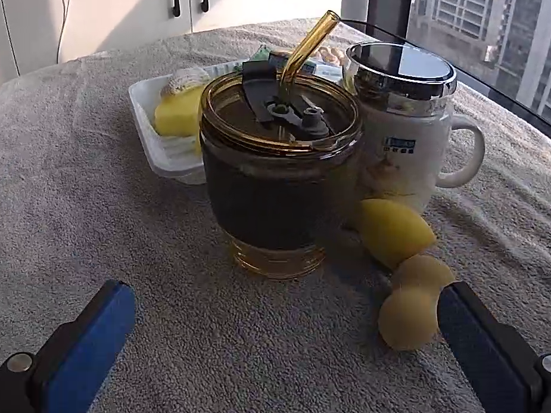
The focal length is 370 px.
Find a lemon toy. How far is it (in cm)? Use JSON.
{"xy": [391, 230], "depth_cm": 21.7}
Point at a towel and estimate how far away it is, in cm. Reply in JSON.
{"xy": [227, 395], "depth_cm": 17.2}
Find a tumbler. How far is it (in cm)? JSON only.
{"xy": [282, 176], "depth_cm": 16.9}
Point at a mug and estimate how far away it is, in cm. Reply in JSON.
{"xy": [407, 134], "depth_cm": 21.1}
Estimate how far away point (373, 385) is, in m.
0.177
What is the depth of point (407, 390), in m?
0.174
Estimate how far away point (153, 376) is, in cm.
17.6
